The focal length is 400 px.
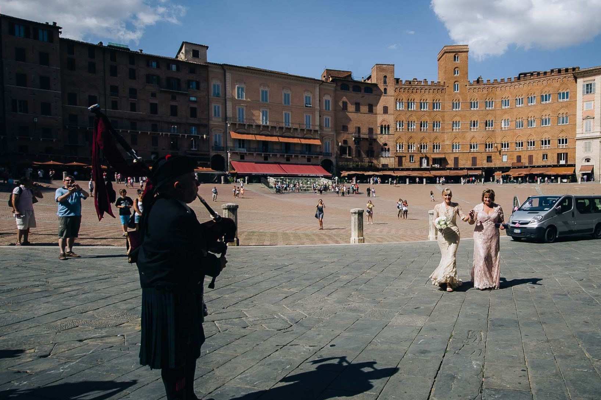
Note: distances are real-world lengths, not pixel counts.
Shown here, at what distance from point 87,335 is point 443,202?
5.05 m

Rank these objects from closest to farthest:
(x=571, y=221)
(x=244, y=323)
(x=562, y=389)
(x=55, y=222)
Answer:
(x=562, y=389), (x=244, y=323), (x=571, y=221), (x=55, y=222)

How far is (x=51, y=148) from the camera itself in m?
41.8

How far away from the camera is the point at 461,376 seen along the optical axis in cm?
314

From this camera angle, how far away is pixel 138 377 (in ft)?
10.9

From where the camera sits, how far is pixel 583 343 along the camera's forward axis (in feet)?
12.2

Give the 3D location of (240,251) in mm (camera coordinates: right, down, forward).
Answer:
(-1498, 1299, 10202)

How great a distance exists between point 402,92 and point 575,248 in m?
55.0

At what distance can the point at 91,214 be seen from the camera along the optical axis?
64.8 ft

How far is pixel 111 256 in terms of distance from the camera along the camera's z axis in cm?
901

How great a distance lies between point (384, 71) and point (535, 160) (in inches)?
1020

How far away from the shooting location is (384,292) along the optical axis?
591 cm

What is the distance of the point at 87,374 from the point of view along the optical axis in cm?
338

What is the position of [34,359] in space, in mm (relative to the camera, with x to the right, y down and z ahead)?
(-2314, 1395, 3662)

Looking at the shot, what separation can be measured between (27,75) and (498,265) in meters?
47.7

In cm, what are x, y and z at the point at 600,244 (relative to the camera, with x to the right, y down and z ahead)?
(888, 131, 1127)

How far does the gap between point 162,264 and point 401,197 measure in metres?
36.6

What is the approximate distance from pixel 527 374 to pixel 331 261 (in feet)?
18.4

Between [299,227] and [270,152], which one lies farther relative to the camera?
[270,152]

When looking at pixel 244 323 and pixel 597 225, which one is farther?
pixel 597 225

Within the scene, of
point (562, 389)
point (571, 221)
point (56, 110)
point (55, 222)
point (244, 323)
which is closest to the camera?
point (562, 389)

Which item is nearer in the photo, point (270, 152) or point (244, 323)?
point (244, 323)

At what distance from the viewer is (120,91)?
45.9 meters
